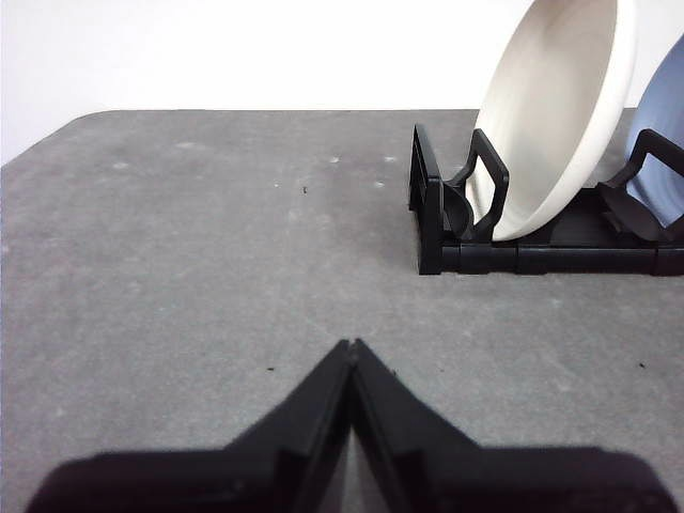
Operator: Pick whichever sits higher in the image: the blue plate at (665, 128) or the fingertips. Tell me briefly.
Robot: In the image, the blue plate at (665, 128) appears higher than the fingertips.
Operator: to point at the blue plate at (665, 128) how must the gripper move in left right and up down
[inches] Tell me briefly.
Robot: The move is 10.5 inches right and 1.1 inches up.
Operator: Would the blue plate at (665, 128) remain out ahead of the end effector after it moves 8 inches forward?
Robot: yes
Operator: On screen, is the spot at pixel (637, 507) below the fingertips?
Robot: Yes.
